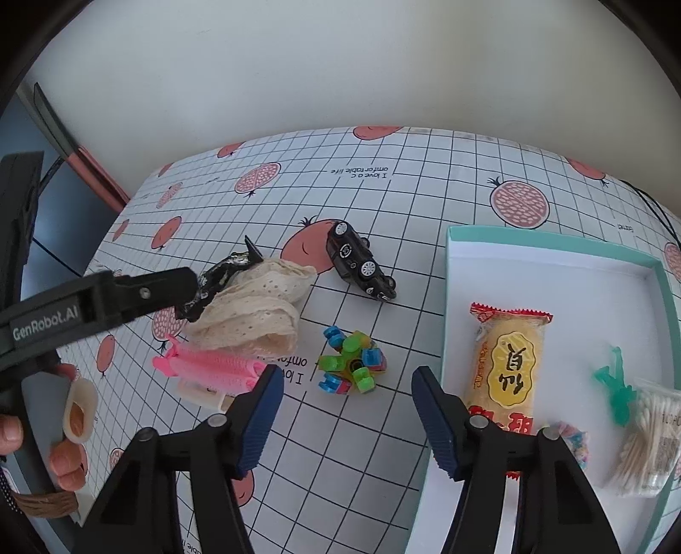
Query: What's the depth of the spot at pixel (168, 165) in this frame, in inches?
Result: 20.2 in
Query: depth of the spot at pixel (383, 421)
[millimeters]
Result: 157 mm
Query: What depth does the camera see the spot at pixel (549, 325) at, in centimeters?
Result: 13.7 cm
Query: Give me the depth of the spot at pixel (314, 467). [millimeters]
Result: 153 mm
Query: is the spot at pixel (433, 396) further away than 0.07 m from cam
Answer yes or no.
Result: yes
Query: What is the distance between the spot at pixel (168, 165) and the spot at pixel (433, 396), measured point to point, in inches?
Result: 29.6 in
